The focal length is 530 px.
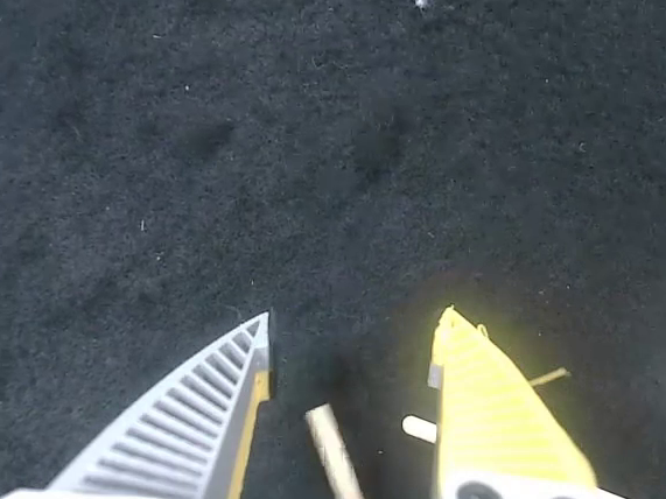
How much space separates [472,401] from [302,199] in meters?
0.092

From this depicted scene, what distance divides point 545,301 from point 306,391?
86 millimetres

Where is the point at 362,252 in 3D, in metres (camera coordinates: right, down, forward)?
(0.009, 0.001, 0.172)

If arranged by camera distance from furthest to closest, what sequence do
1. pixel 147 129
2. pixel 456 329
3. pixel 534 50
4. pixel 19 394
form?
pixel 534 50, pixel 147 129, pixel 19 394, pixel 456 329

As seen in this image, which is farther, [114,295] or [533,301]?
[533,301]

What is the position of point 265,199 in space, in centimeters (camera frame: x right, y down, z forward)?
(-2.2, -1.6, 17.1)

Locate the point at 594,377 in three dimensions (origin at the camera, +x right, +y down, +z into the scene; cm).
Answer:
(8.7, 4.2, 17.7)

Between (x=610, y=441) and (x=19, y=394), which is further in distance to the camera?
(x=610, y=441)

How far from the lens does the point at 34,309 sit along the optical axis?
0.154 m

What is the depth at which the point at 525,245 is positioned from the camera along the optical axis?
0.182 meters

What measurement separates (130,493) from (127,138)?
0.120 metres

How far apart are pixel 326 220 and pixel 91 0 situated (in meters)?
0.105

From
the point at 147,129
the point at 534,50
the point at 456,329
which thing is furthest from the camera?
the point at 534,50

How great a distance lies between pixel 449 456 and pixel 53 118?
5.95 inches

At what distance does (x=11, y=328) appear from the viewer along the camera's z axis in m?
0.152

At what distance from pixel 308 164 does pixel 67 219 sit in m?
0.076

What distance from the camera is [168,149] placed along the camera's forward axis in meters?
0.169

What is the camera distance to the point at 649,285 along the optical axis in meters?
0.187

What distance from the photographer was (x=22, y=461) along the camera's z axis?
0.478 feet

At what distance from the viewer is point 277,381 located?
16.0 centimetres

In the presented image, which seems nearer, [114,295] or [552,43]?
[114,295]

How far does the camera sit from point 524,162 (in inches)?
7.42

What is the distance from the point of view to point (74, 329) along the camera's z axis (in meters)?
0.154
